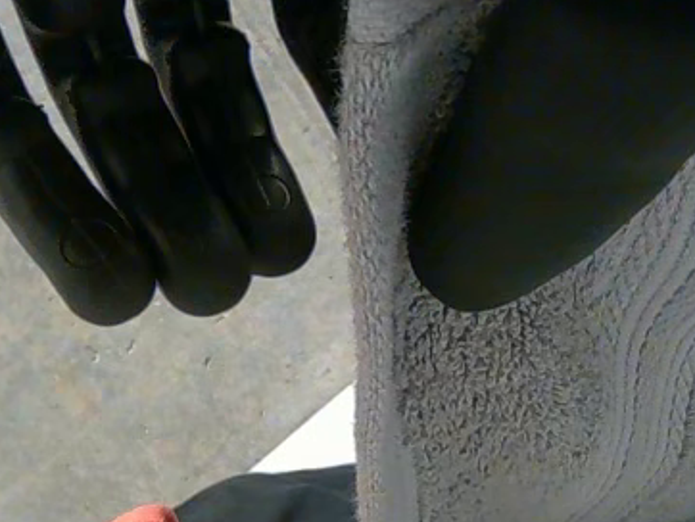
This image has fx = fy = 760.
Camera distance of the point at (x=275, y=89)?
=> 642 millimeters
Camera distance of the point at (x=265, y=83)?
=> 639 millimeters
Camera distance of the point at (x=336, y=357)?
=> 670 millimeters
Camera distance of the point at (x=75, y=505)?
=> 592 millimeters
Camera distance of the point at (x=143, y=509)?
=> 302 millimeters
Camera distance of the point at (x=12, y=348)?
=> 571 millimeters
